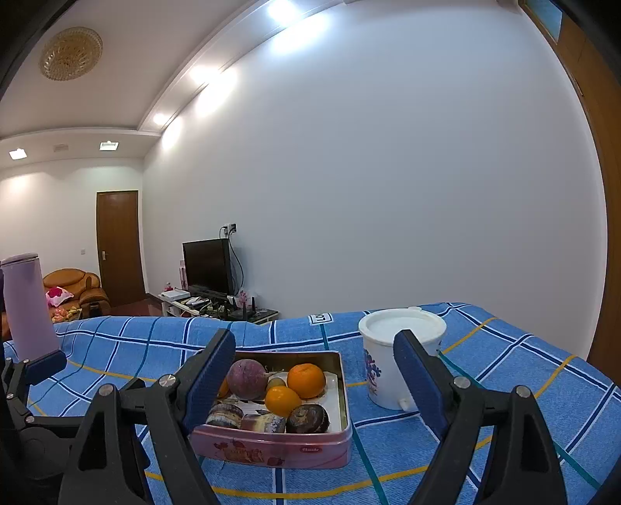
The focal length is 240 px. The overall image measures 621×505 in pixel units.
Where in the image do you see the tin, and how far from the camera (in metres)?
[271,446], 0.155 metres

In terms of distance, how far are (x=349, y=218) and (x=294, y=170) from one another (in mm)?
505

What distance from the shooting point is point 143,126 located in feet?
8.06

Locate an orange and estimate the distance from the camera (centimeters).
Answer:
(306, 380), 26.2 centimeters

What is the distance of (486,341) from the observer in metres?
0.26

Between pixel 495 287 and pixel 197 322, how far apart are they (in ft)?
3.83

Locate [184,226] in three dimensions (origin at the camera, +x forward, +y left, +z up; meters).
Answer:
(2.441, 1.491, 0.478)

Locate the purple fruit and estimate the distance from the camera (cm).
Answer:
[247, 378], 25.1 cm

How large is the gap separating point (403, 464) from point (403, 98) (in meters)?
1.41

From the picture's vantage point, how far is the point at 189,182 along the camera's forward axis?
2.29m

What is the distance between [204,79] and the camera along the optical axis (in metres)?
1.90

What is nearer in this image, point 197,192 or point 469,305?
point 469,305

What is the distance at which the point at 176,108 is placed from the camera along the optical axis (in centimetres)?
235.2

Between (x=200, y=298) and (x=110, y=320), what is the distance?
1.74m

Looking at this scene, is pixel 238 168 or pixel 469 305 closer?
pixel 469 305

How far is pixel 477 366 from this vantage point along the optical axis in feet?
0.76

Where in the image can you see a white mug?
[388,349]

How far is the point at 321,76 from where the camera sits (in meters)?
1.21

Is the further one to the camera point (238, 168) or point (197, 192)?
point (197, 192)

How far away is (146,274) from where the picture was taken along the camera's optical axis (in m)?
3.69

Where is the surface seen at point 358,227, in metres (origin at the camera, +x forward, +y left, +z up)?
(1.260, -0.245, 0.221)
